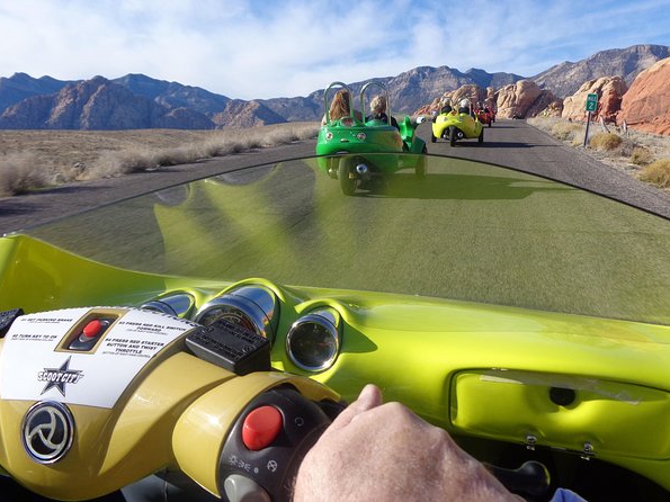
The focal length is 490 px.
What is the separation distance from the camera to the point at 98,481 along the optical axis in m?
0.95

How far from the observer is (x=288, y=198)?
2352mm

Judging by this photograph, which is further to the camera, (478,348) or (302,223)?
(302,223)

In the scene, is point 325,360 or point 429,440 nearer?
point 429,440

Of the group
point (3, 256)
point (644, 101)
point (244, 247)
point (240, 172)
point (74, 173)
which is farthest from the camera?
point (644, 101)

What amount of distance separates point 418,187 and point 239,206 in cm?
94

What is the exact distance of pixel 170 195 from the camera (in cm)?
222

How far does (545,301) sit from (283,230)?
1.86 m

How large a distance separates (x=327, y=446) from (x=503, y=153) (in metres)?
19.9

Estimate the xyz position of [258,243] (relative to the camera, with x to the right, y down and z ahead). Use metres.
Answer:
(-0.42, -0.04, 2.70)

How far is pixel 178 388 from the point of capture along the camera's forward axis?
99 cm

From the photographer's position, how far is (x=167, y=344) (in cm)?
109

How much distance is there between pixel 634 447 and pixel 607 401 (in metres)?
0.15

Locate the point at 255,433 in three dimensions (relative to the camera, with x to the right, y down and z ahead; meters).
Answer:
(-0.14, 0.32, 0.85)

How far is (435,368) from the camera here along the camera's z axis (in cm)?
145

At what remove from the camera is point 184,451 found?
3.08 feet

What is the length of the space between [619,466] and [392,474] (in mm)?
1116

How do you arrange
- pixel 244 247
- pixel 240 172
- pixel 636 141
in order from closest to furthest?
pixel 240 172 → pixel 244 247 → pixel 636 141

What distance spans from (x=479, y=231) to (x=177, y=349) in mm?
1538

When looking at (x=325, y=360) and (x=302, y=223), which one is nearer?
(x=325, y=360)

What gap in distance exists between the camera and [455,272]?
3929mm

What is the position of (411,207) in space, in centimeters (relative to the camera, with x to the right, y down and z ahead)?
(34, -19, 216)

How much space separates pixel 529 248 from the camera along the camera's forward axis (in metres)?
2.31
